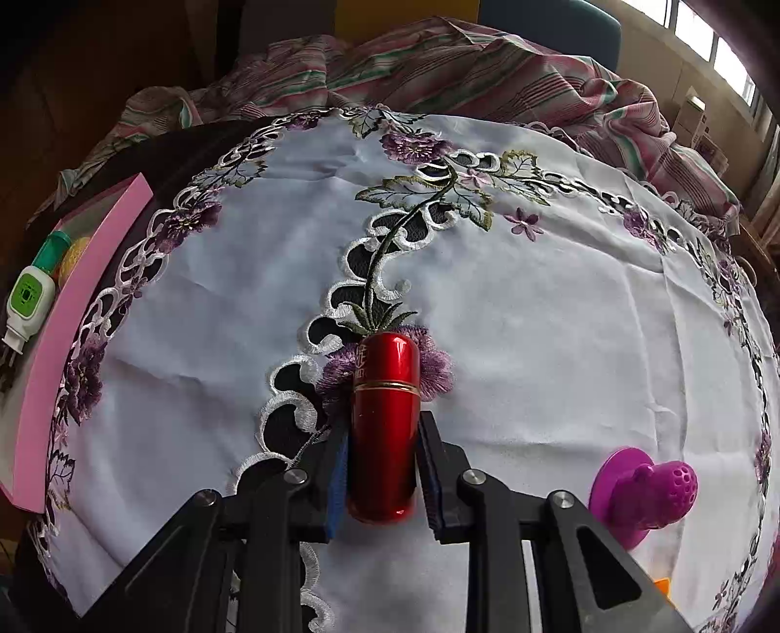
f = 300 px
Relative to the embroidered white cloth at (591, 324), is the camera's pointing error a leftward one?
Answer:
Yes
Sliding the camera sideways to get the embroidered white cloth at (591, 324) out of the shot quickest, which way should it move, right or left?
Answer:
Left
